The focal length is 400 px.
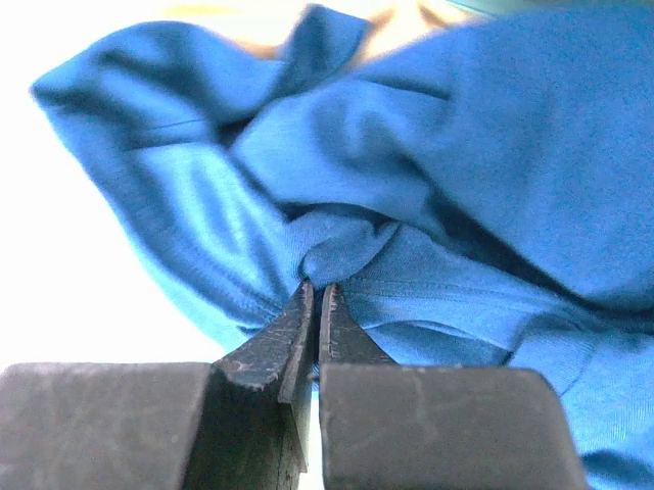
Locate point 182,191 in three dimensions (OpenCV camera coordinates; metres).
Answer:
(-0.062, -0.021, 0.163)

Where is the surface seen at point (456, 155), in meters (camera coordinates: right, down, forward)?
(0.045, -0.033, 0.150)

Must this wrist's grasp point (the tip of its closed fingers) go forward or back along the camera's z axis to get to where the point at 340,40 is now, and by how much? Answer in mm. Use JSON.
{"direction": "forward", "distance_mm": 31}

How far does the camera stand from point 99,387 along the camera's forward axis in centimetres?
3.3

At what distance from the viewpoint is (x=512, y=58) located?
14.7 cm

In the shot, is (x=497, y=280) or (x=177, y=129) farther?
(x=177, y=129)

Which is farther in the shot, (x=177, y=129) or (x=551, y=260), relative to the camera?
(x=177, y=129)

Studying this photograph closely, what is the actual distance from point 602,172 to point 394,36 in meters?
0.107

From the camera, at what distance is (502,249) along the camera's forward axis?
0.508 ft

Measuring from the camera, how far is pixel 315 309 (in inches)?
4.66

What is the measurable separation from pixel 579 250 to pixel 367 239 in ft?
0.257

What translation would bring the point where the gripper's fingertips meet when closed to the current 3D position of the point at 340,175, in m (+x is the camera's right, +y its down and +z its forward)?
(0.007, -0.044, 0.003)

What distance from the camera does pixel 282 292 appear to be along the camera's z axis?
15.0cm

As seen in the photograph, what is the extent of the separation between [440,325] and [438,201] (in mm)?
47

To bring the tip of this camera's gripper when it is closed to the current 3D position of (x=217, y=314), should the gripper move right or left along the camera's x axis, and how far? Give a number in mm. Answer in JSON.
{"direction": "left", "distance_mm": 40}

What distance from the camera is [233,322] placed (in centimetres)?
15.3

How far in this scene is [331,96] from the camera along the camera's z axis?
0.506 ft

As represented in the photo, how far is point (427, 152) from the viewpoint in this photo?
15.1cm

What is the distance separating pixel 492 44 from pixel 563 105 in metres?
0.035

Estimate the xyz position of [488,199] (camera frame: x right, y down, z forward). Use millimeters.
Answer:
(58, -16, 151)

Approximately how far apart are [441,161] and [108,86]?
5.41 inches

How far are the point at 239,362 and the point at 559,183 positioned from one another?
13.1 cm

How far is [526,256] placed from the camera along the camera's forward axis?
15.1 centimetres

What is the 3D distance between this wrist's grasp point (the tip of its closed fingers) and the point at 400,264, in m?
0.031
